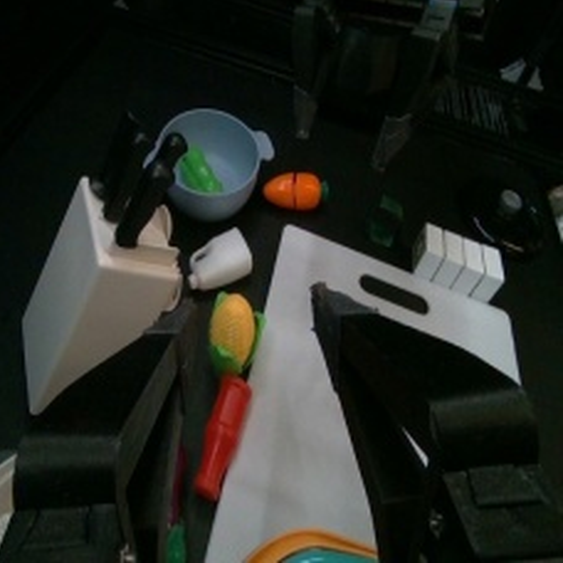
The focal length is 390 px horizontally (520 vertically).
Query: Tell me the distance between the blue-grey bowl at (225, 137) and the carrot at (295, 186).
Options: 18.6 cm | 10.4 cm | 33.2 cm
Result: 10.4 cm
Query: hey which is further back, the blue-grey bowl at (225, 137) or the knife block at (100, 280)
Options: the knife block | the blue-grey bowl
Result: the blue-grey bowl
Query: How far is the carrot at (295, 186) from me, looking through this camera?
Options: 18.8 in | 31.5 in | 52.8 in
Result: 18.8 in
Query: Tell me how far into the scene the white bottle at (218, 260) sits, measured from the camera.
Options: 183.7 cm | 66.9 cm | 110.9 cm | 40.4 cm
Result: 40.4 cm
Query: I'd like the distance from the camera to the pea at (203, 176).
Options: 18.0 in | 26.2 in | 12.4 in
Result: 18.0 in
